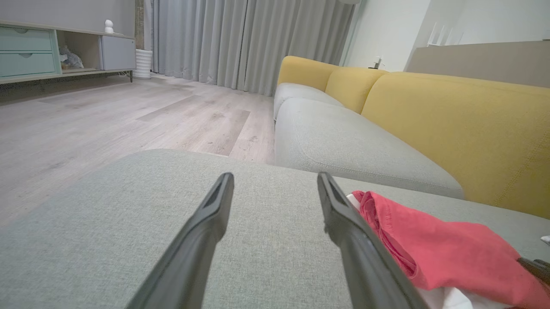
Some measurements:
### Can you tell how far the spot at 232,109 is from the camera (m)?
~2.22 metres

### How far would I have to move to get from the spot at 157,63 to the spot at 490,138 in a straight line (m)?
~3.96 metres

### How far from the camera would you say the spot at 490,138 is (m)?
~0.63 metres

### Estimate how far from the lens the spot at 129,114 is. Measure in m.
~1.50 metres

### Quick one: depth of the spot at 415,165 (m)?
~0.65 metres

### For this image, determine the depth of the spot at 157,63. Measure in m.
~3.27 metres

